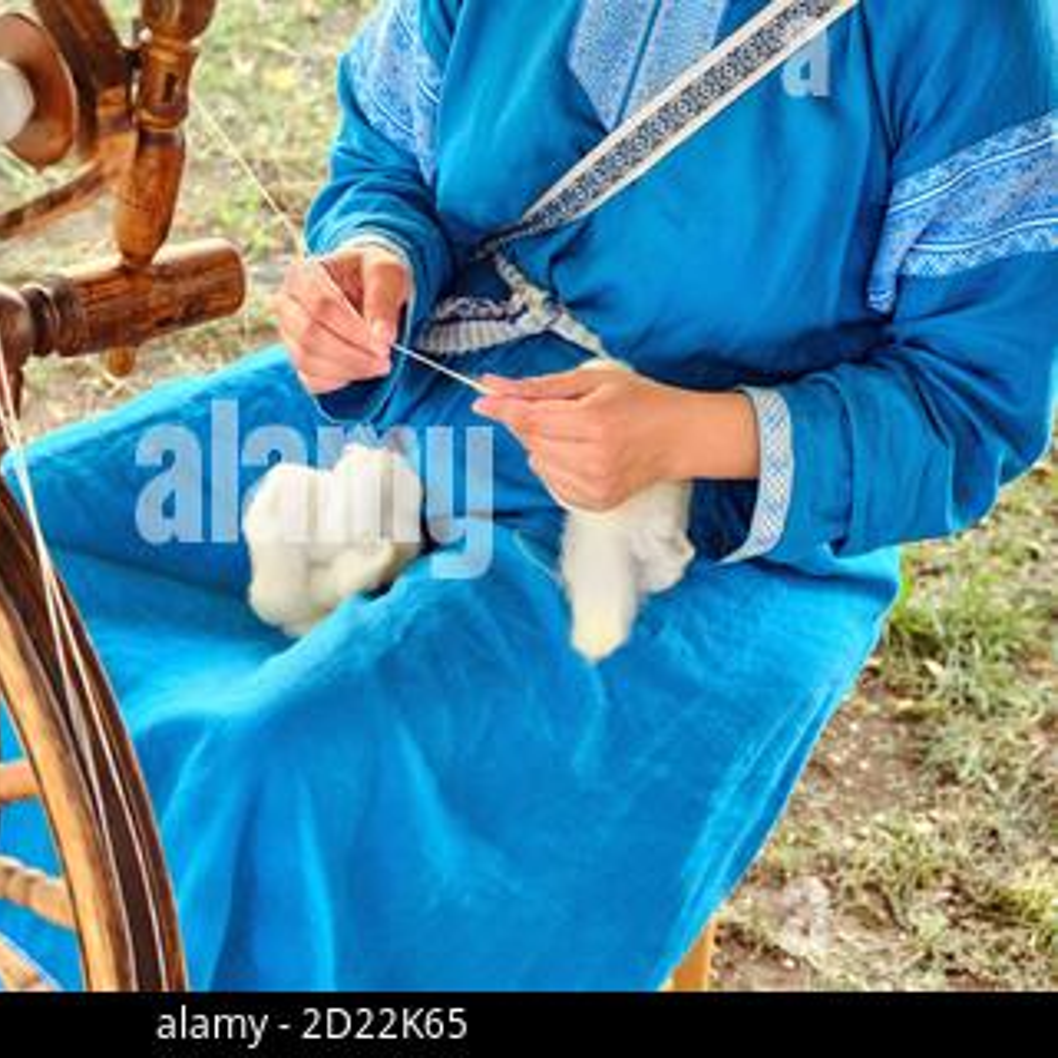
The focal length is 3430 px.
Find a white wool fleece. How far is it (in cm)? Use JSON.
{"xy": [332, 533], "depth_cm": 209.3}
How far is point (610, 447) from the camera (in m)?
1.95
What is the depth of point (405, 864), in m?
1.96
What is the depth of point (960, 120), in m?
1.95
